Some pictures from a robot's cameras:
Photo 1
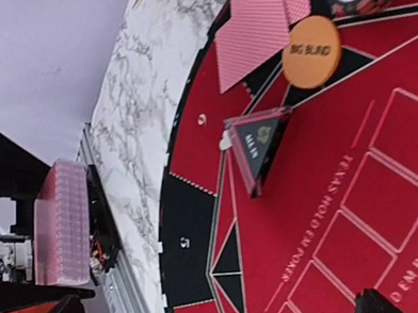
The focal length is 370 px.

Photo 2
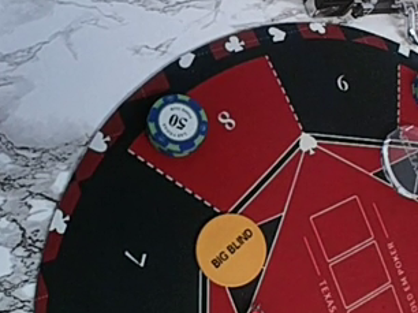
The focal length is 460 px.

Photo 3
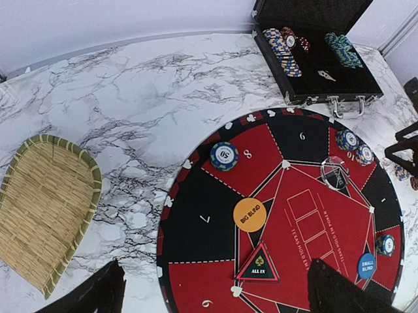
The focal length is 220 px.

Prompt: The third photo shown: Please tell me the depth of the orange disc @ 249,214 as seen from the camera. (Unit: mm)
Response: about 302 millimeters

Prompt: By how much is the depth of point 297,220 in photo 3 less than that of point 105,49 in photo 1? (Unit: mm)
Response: 336 millimeters

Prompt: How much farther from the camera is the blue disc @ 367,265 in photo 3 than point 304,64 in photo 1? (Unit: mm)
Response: 69 millimeters

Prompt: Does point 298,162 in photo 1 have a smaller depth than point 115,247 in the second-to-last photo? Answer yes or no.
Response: yes

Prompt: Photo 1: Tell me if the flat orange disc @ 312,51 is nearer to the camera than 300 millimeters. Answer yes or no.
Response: yes

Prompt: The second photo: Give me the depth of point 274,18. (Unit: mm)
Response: about 375 millimeters

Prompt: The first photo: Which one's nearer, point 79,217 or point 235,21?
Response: point 79,217

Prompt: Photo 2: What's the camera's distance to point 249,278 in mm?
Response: about 301 millimeters

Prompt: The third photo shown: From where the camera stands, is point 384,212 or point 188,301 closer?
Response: point 188,301

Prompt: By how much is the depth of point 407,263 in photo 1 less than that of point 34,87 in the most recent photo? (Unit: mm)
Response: 159 millimeters

